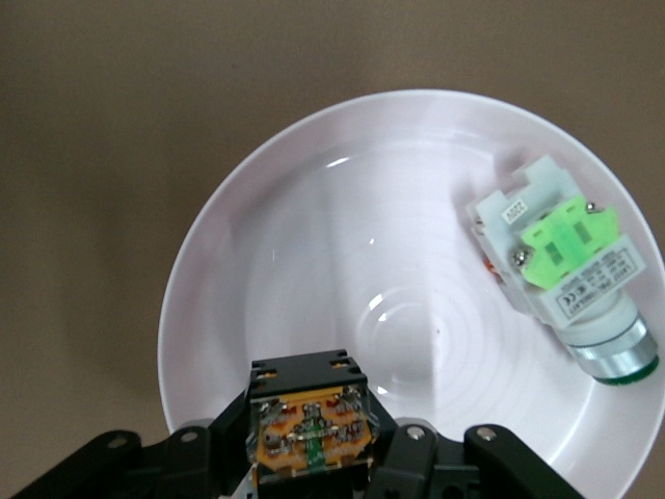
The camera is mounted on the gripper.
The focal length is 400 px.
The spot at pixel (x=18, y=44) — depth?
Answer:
141 mm
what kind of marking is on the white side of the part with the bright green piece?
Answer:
a label with black print
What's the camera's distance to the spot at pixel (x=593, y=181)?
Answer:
144 mm
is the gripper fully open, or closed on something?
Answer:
closed on something
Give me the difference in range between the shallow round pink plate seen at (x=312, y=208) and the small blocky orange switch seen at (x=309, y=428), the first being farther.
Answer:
45 mm
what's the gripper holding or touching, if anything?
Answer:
it's holding a small blocky part with a black end and a clear case showing orange inside.
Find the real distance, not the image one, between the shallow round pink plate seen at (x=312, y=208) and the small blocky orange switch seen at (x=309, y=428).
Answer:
75 mm
